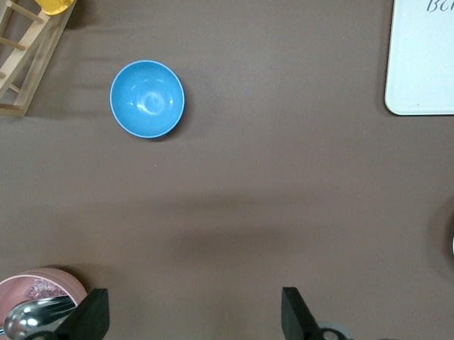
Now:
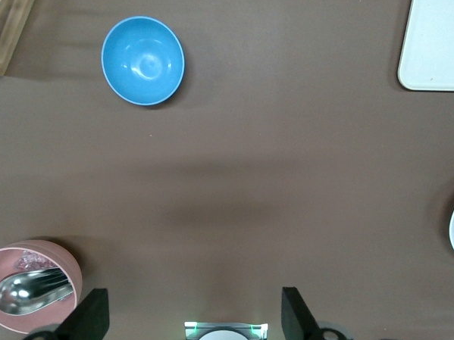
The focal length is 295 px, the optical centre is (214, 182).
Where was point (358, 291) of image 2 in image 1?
[367, 316]
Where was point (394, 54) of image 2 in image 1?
[379, 83]
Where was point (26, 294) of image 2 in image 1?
[35, 322]
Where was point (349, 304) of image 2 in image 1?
[359, 331]
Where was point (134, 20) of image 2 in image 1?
[139, 64]
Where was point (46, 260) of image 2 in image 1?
[56, 288]
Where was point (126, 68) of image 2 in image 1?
[133, 105]
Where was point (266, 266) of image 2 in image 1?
[271, 292]
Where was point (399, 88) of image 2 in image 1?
[387, 114]
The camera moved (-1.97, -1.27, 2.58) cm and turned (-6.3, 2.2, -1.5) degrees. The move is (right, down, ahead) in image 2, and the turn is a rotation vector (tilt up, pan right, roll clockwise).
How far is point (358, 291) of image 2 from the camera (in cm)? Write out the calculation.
Match in image 1: (367, 316)
Lens distortion: small
With the camera's turn undone = (367, 316) rotated by (6.3, -2.2, 1.5) degrees = (344, 280)
Parallax in x = 344 - 358 = -14 px
Pixels from centre = 344 - 214 = 130 px
Depth = (focal length * move right - pixels from centre * move ahead) / parallax = (295 * (-1.97) - 130 * 2.58) / (-14) = (-581.15 - 335.4) / (-14) = -916.55 / (-14) = 65.5 cm
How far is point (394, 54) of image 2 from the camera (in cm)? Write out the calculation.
Match in image 1: (379, 83)
Lens distortion: small
With the camera's turn undone = (379, 83) rotated by (6.3, -2.2, 1.5) degrees = (374, 52)
Parallax in x = 374 - 394 = -20 px
Pixels from centre = 374 - 214 = 160 px
Depth = (focal length * move right - pixels from centre * move ahead) / parallax = (295 * (-1.97) - 160 * 2.58) / (-20) = (-581.15 - 412.8) / (-20) = -993.95 / (-20) = 49.7 cm
